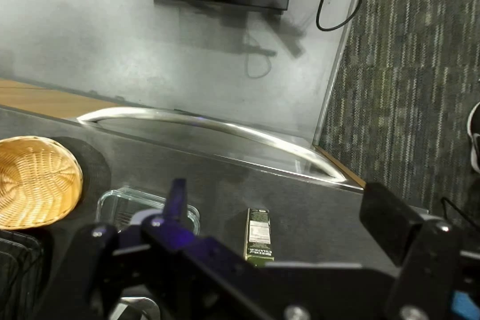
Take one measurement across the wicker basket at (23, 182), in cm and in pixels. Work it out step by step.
True size ≈ 16.3 cm
Opposite edges: (15, 137), (28, 228)
Size in the image = √((28 - 15)² + (228 - 137)²) = 92 px
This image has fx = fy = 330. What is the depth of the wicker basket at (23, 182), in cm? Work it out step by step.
Depth = focal length × true size / size in the image = 330 × 16.3 / 92 = 58.5 cm
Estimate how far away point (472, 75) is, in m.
1.322
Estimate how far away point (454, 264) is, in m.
0.090
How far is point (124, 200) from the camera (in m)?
0.574
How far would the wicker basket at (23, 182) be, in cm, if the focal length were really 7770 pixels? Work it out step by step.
Depth = focal length × true size / size in the image = 7770 × 16.3 / 92 = 1376.6 cm
